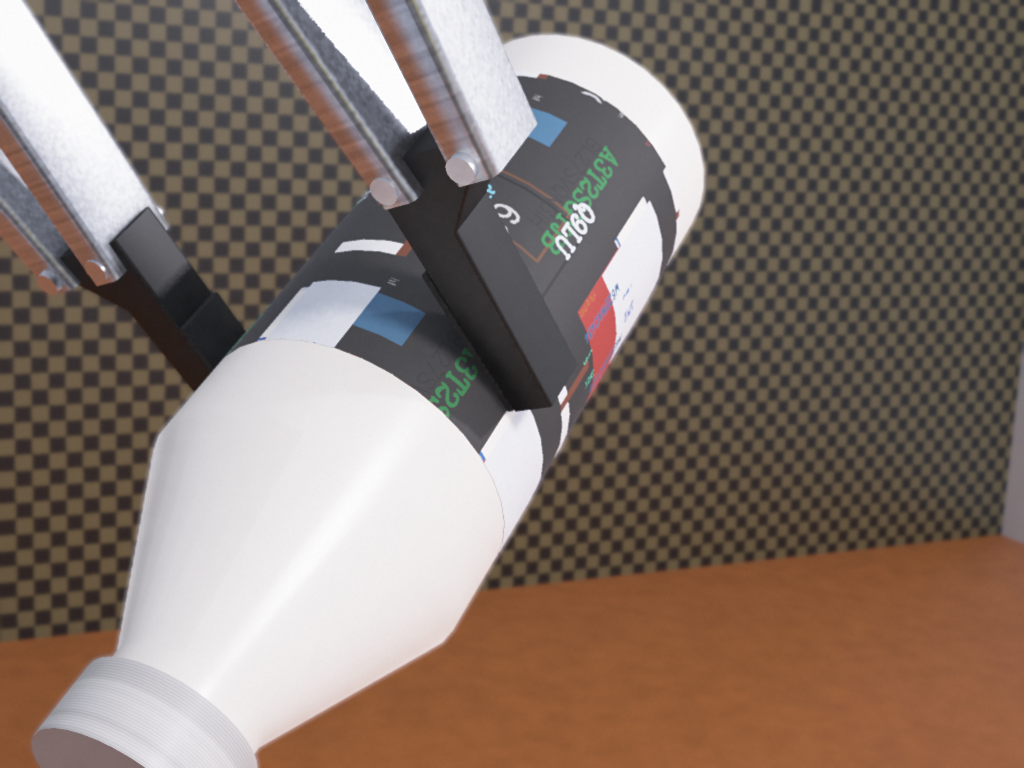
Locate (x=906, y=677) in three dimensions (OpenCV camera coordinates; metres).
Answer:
(0.806, 0.599, 2.944)

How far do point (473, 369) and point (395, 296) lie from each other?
0.71 inches

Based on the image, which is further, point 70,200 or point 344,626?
point 70,200

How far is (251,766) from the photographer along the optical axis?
21.0 centimetres

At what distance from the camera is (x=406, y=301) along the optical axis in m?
0.238

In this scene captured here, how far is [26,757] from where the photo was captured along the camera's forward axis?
240.3cm

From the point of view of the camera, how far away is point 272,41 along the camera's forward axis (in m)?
0.203

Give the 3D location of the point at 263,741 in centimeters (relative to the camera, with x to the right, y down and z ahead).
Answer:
(-3.8, 5.4, 21.8)

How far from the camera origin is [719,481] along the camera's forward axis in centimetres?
358.5

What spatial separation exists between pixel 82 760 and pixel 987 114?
150.83 inches

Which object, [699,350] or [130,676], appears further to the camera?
[699,350]

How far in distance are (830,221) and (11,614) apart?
2109 mm

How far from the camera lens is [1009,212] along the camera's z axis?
382.6 cm

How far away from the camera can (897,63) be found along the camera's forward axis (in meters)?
3.579

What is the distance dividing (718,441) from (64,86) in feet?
11.051

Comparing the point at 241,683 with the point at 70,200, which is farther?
the point at 70,200

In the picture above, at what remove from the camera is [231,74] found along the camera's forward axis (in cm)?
288.3
